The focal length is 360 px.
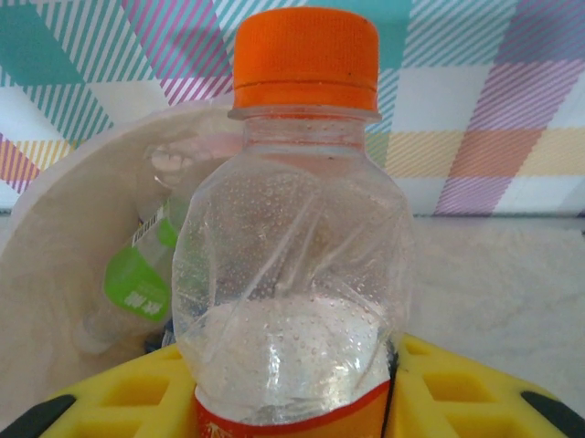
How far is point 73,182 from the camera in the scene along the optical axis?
0.27 meters

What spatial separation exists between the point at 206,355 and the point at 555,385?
1.655 ft

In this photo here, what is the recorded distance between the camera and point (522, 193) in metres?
0.51

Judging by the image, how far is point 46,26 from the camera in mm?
353

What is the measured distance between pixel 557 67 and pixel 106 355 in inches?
19.63

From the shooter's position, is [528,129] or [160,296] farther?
[528,129]

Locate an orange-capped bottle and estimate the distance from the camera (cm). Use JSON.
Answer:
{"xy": [294, 246], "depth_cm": 8.2}

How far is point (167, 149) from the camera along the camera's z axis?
0.989 feet

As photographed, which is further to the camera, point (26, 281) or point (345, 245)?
point (26, 281)

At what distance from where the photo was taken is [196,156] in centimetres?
31.5

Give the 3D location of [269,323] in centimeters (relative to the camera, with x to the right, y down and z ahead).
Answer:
(-0.4, 2.1, 7.3)

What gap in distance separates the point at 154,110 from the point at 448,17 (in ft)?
1.09

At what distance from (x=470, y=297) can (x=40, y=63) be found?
594 millimetres

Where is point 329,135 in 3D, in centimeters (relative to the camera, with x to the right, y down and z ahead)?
(1.1, -2.2, 9.4)

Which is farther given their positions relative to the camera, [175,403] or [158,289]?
[158,289]

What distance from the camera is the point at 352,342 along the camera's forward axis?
7.4 cm

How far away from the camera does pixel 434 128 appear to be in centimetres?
42.4

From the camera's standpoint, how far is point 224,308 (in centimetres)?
7.7
